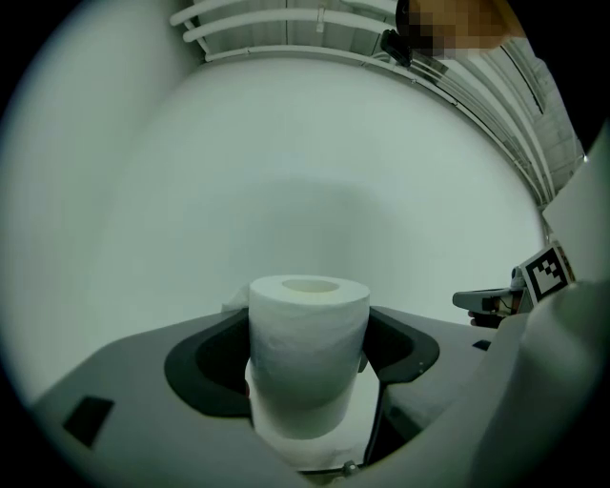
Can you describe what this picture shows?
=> A gripper with dark-lined jaws is holding a white paper roll in front of a plain white surface, with another device bearing a black-and-white square marker off to the right.
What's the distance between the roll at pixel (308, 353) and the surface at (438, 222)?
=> approximately 60.4 cm
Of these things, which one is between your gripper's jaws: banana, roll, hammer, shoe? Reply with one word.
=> Roll
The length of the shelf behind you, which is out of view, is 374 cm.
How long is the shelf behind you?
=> The shelf behind me is 374 cm long.
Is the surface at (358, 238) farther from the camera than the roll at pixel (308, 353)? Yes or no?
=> yes
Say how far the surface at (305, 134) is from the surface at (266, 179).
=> approximately 22.1 cm
